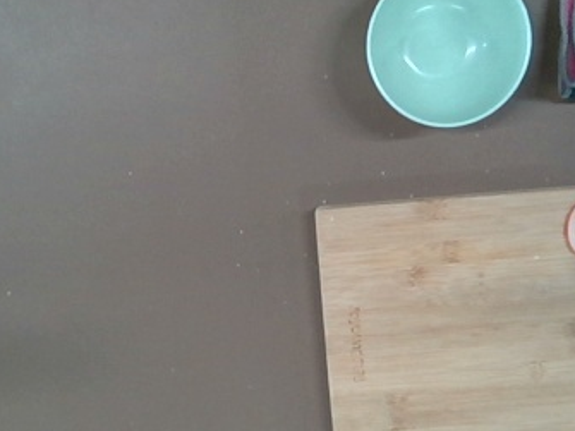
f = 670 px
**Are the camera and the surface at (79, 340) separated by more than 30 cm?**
Yes.

